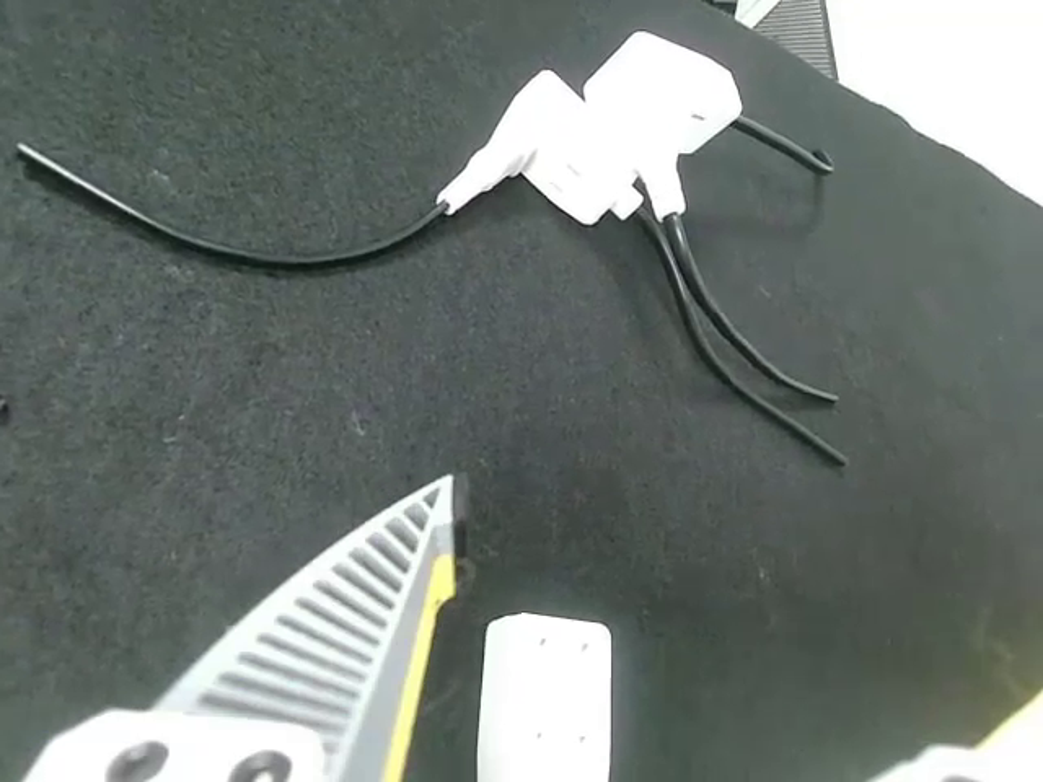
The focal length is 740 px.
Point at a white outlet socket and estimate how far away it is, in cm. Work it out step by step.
Position in the image: (546, 706)
Edge pixels: (481, 697), (610, 697)
Size in pixels = 610 - 481 = 129 px
Actual size ≈ 3.3 cm
Distance from the camera = focal length * actual size / size in pixels = 740 * 3.3 / 129 = 18.9 cm
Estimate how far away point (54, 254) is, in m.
0.191
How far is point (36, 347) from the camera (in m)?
0.181
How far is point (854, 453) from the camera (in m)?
0.294
